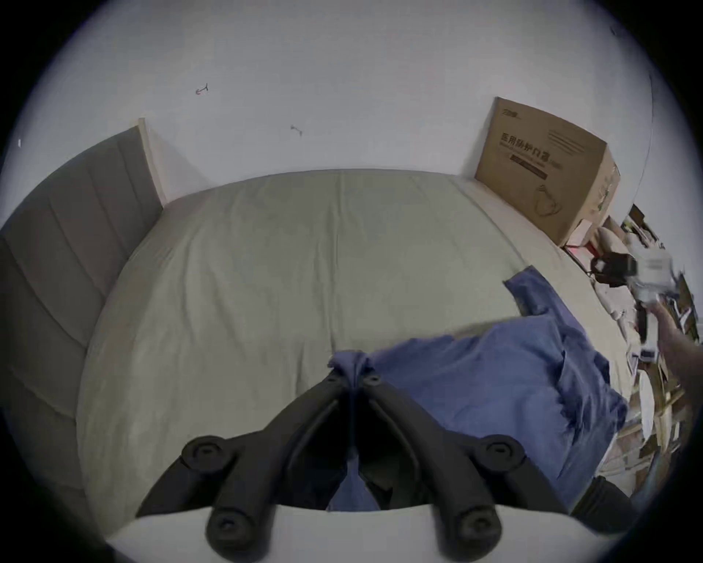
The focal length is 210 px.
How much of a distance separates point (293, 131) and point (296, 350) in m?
0.741

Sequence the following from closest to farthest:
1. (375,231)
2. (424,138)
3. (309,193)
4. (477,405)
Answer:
(477,405) < (375,231) < (309,193) < (424,138)

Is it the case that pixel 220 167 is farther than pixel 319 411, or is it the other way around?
pixel 220 167

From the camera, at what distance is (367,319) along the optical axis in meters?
0.294

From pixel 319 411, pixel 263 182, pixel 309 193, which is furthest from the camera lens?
pixel 263 182

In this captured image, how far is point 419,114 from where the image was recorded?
0.650 meters

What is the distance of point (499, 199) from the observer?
0.754 metres

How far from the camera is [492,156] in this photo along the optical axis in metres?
0.780

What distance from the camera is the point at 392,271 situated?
0.363 m

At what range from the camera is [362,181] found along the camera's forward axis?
2.157ft

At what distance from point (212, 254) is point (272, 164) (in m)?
0.498

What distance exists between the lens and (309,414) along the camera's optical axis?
2.59 inches

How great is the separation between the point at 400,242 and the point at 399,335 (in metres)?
0.219

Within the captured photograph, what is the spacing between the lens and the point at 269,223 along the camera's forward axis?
0.453m

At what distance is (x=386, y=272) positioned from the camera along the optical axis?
1.184ft

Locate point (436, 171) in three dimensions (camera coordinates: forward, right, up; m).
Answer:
(0.874, 0.417, 0.544)

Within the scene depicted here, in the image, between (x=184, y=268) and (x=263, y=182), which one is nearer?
(x=184, y=268)

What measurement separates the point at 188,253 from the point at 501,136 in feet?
4.317

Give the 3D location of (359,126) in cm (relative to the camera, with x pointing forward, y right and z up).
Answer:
(65.3, 2.9, 59.6)

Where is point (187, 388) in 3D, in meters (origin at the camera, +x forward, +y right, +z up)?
(0.195, -0.218, -0.141)

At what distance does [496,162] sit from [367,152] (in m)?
0.668

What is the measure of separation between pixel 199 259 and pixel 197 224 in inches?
7.08

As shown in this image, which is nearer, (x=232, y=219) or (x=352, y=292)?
(x=352, y=292)
